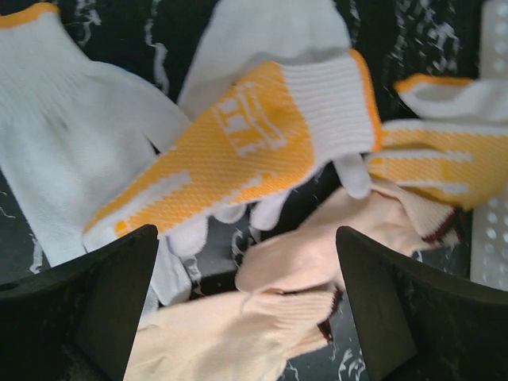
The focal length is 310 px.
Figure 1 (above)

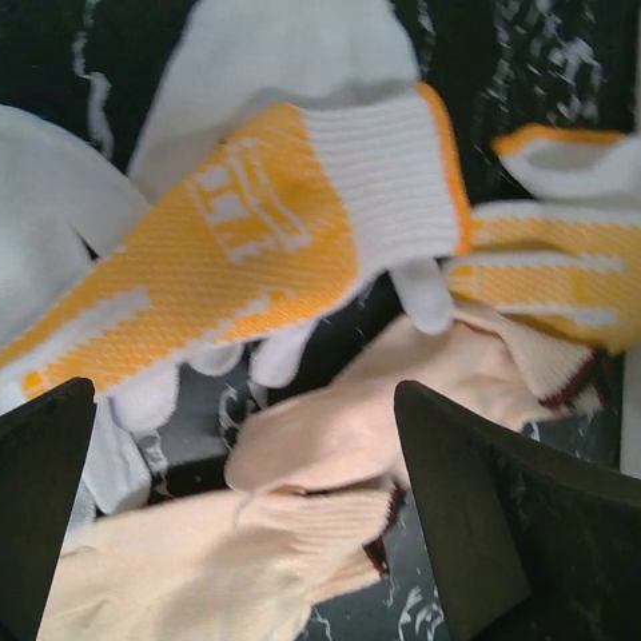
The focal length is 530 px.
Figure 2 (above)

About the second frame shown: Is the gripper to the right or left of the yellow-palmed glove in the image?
left
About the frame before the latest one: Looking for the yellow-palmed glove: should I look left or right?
right
